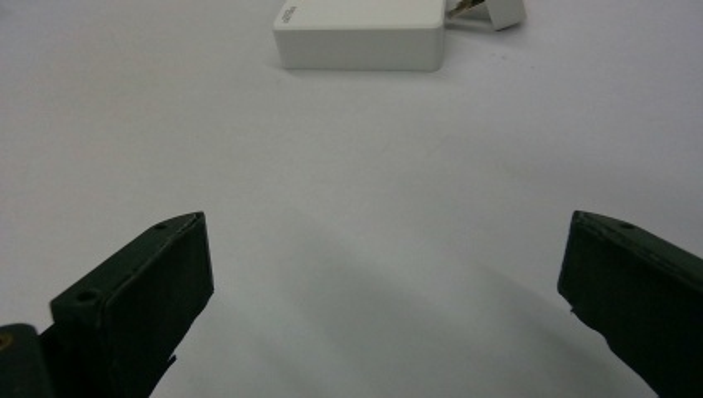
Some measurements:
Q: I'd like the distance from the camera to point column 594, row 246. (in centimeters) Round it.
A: 8
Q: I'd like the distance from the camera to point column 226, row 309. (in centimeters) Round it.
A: 13
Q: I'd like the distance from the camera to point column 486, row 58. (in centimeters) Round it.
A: 18
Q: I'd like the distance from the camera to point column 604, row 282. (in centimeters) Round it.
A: 8
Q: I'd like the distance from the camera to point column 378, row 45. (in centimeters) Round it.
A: 18
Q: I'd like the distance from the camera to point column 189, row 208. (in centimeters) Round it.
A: 15
